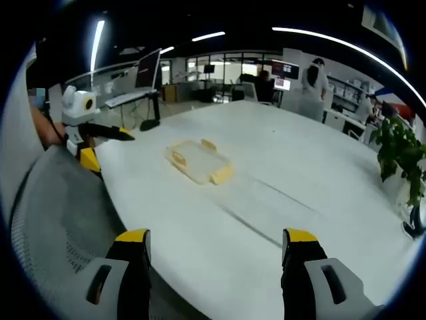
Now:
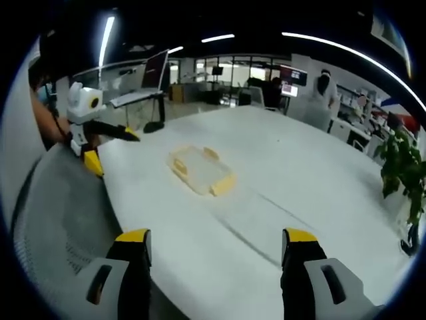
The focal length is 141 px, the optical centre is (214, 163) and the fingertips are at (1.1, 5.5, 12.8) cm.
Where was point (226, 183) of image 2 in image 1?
[225, 172]
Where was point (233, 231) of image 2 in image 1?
[236, 217]
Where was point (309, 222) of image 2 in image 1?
[311, 205]
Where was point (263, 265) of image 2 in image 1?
[268, 249]
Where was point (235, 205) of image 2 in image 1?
[236, 192]
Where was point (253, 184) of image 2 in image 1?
[252, 172]
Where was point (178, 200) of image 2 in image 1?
[178, 190]
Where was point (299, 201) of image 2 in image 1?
[300, 186]
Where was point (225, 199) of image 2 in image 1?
[226, 187]
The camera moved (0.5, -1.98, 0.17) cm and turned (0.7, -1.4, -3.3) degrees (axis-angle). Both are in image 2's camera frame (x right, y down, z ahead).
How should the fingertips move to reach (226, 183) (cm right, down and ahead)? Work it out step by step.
Same point in image 1: (225, 172)
Lens distortion: small
Corrected for the turn = (225, 172) rotated by (-0.7, 1.4, 3.3) degrees = (228, 174)
Parallax in y = 174 - 183 = -9 px, too small to triangulate
Estimated depth ≈ 31.5 cm
Right of the camera = (x - centre x) × depth / focal length = (226 - 214) × 31.5 / 141 = 2.7 cm
Down from the camera = (y - centre y) × depth / focal length = (183 - 163) × 31.5 / 141 = 4.5 cm
Offset = (right, down, depth) - fingertips = (2.7, 4.5, 31.5) - (1.1, 5.5, 12.8) = (1.6, -1.0, 18.7) cm
Between the fingers? no
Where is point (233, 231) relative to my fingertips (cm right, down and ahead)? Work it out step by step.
Same point in image 1: (236, 217)
Lens distortion: too large to triangulate
Estimated depth ≈ 21.9 cm
Right of the camera ≈ 3.1 cm
Down from the camera ≈ 11.5 cm
Offset = (right, down, depth) - fingertips = (3.1, 11.5, 21.9) - (1.1, 5.5, 12.8) = (2.0, 6.0, 9.1) cm
Between the fingers? no
